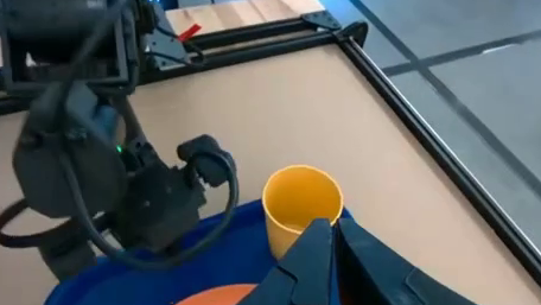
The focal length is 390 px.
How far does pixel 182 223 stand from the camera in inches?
12.68

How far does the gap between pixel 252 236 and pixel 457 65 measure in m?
2.137

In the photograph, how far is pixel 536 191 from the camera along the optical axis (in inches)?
64.47

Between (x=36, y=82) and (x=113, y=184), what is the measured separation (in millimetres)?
88

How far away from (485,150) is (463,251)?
1508 millimetres

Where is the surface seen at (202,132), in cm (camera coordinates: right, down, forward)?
(-10.3, -3.0, 60.7)

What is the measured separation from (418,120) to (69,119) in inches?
21.46

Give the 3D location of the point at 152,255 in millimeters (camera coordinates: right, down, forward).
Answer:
(-114, 101, 382)

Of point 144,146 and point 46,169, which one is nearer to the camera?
point 46,169

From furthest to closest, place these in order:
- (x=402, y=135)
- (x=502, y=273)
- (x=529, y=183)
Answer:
1. (x=529, y=183)
2. (x=402, y=135)
3. (x=502, y=273)

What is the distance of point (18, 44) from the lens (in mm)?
270

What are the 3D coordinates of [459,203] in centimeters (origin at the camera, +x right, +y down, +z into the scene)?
(28.0, 7.5, 54.2)

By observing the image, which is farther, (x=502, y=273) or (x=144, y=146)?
(x=502, y=273)

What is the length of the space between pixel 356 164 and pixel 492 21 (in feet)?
8.414

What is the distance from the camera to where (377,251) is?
8.1 centimetres

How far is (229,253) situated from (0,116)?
412mm

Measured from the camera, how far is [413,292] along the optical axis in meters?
0.062

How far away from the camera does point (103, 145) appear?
0.243m

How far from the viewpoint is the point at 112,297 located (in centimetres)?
42.0

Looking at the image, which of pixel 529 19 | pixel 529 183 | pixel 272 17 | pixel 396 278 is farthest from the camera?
pixel 529 19

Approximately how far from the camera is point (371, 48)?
2.241m

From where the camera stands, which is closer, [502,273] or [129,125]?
[129,125]

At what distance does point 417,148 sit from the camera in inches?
23.93
